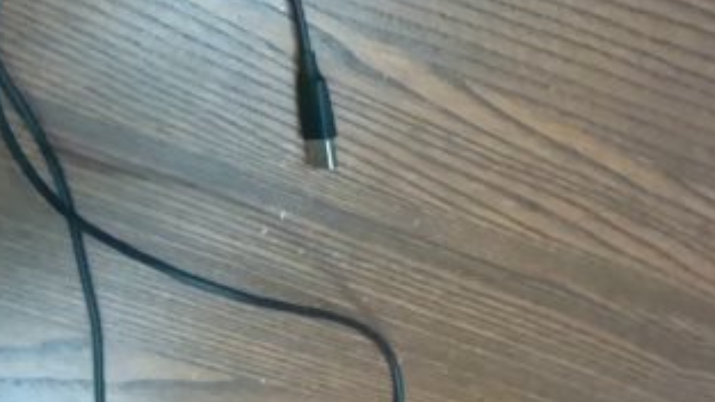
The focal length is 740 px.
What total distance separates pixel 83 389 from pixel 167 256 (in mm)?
71

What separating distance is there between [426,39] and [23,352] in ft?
0.719

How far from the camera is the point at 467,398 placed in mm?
389

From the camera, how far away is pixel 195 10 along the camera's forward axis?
290mm

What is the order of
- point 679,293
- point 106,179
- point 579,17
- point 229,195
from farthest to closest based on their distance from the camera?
point 679,293, point 579,17, point 229,195, point 106,179

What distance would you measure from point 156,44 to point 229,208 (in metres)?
0.076

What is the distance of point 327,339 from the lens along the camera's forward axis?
0.350 m

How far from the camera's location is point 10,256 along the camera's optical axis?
28.5 centimetres

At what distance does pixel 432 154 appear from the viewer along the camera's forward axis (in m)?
0.347

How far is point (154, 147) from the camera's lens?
11.68 inches

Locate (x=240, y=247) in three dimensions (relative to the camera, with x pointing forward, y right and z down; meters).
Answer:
(0.322, -0.052, 0.021)

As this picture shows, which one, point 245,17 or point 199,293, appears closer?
point 245,17

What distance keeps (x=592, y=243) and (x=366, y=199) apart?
0.125m

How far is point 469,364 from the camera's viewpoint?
0.384 meters

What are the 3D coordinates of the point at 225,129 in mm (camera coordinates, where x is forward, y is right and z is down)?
(306, -56, -30)

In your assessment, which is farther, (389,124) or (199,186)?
(389,124)

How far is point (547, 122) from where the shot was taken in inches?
14.36

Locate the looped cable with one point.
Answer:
[81, 252]
